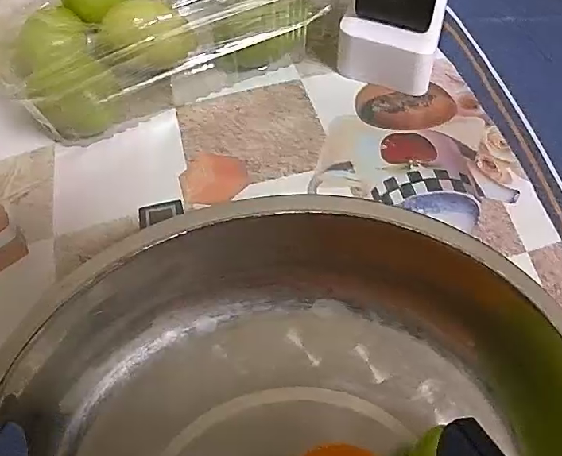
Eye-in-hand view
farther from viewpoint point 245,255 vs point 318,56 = point 318,56
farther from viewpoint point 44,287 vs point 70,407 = point 44,287
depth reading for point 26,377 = 14.7 cm
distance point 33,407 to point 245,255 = 9.5 cm
